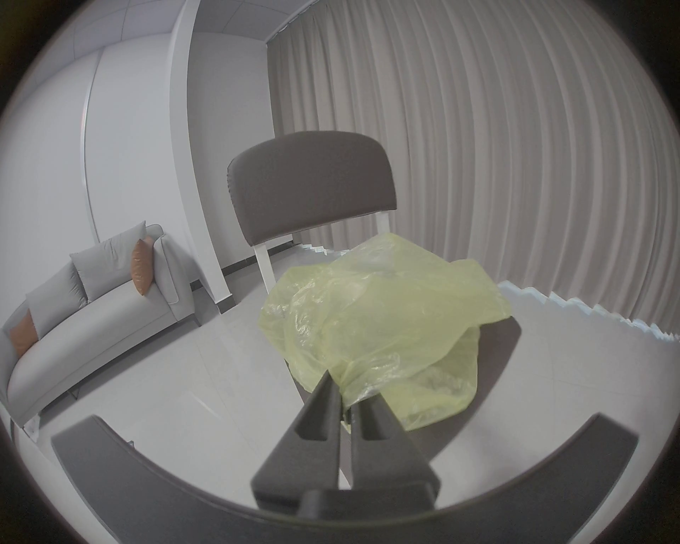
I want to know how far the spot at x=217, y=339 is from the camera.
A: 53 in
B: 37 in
B: 37 in

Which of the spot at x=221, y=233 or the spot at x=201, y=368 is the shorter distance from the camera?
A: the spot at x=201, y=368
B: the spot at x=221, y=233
A: the spot at x=201, y=368

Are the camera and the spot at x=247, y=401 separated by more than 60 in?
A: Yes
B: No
B: No

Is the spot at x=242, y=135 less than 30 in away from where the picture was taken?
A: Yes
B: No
B: No

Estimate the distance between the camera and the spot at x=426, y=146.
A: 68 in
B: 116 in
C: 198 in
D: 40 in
D: 40 in

